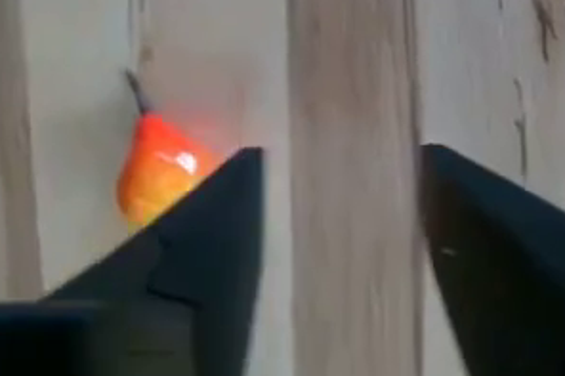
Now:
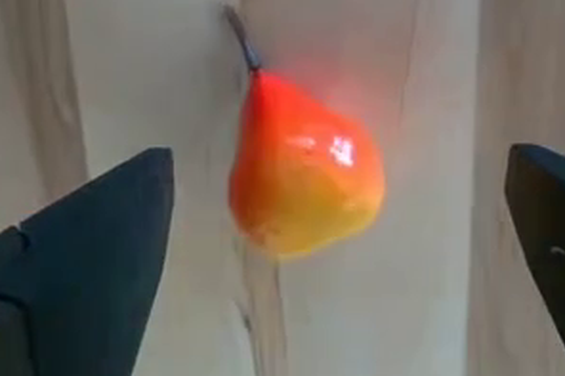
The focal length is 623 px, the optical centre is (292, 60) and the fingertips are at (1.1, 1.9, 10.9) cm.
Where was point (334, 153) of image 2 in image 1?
[181, 161]
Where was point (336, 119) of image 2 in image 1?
[190, 143]
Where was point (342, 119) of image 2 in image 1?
[194, 143]
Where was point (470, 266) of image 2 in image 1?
[289, 251]
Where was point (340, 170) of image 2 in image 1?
[185, 174]
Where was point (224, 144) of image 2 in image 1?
[118, 157]
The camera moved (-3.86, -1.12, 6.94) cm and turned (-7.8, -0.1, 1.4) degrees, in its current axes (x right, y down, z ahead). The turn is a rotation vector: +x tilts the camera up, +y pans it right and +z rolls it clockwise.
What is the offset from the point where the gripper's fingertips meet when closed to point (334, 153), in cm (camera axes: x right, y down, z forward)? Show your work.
In image 1: (181, 161)
Lens distortion: small
Corrected for the turn = (181, 161) rotated by (7.8, 0.1, -1.4) degrees = (185, 78)
Parallax in x = 185 - 334 = -149 px
Pixels from centre = 185 - 292 = -107 px
Depth = (focal length * move right - pixels from centre * move ahead) / parallax = (623 * (-3.86) - (-107) * 6.94) / (-149) = (-2404.78 - (-742.58)) / (-149) = -1662.2 / (-149) = 11.2 cm
Right of the camera = (x - centre x) * depth / focal length = (334 - 292) * 11.2 / 623 = 0.8 cm
Down from the camera = (y - centre y) * depth / focal length = (153 - 60) * 11.2 / 623 = 1.7 cm
From the fingertips = (right, down, depth) - fingertips = (0.8, 1.7, 11.2) - (1.1, 1.9, 10.9) = (-0.3, -0.2, 0.3) cm
Between the fingers? yes
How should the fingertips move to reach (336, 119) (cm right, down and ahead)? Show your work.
In image 1: (190, 143)
Lens distortion: small
Corrected for the turn = (190, 143) rotated by (7.8, 0.1, -1.4) degrees = (193, 60)
Parallax in x = 193 - 336 = -143 px
Pixels from centre = 193 - 292 = -99 px
Depth = (focal length * move right - pixels from centre * move ahead) / parallax = (623 * (-3.86) - (-99) * 6.94) / (-143) = (-2404.78 - (-687.06)) / (-143) = -1717.72 / (-143) = 12.0 cm
Right of the camera = (x - centre x) * depth / focal length = (336 - 292) * 12.0 / 623 = 0.8 cm
Down from the camera = (y - centre y) * depth / focal length = (119 - 60) * 12.0 / 623 = 1.1 cm
From the fingertips = (right, down, depth) - fingertips = (0.8, 1.1, 12.0) - (1.1, 1.9, 10.9) = (-0.3, -0.8, 1.1) cm
Between the fingers? maybe
